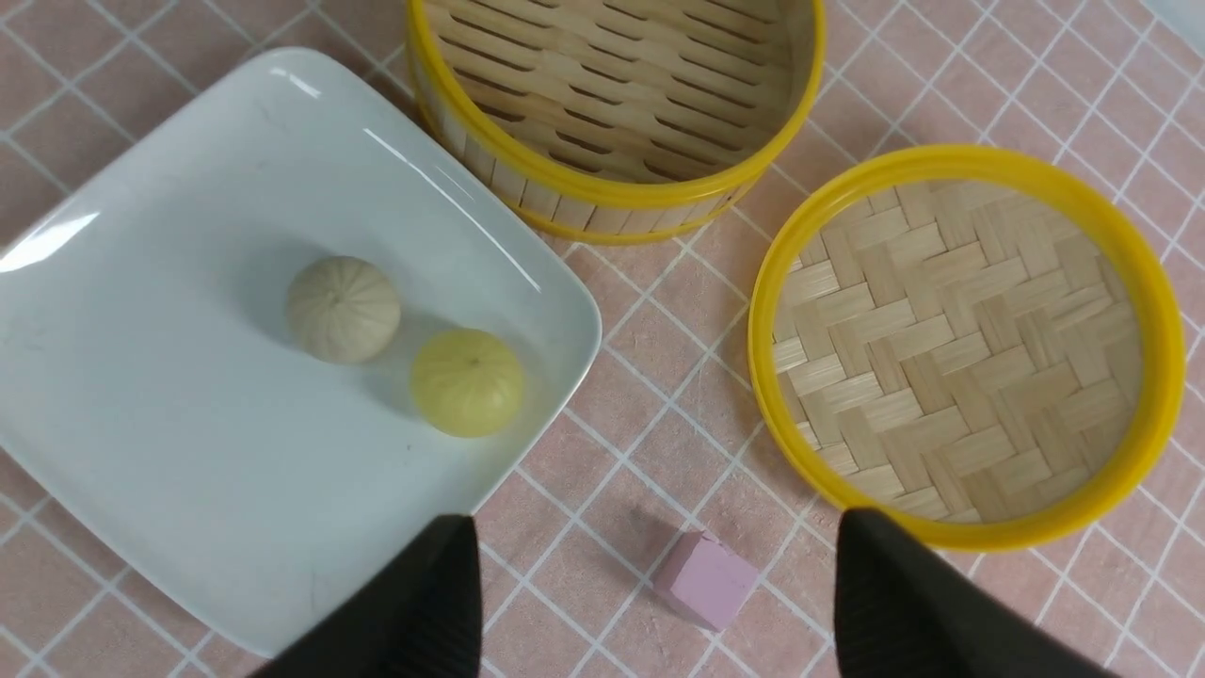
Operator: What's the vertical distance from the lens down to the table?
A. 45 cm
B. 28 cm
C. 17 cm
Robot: A.
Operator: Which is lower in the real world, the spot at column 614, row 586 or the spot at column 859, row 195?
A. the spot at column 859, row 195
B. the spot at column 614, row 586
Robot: B.
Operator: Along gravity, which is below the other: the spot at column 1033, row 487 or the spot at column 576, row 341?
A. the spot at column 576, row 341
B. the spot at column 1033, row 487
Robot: A.
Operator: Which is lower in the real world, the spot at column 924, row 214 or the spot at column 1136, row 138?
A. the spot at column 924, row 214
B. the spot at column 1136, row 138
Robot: B.
